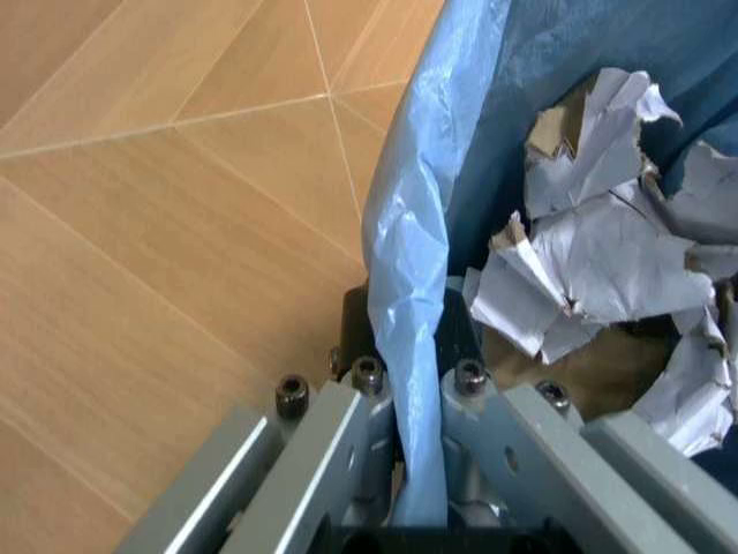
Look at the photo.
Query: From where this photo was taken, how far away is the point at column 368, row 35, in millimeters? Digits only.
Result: 562
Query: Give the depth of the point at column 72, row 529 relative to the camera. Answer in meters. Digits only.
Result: 0.342
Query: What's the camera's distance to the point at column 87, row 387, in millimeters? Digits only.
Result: 372
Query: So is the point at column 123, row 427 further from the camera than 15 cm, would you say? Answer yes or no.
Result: Yes
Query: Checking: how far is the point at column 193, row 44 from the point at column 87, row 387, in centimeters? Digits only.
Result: 35.3
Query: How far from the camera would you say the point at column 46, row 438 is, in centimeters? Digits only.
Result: 35.7
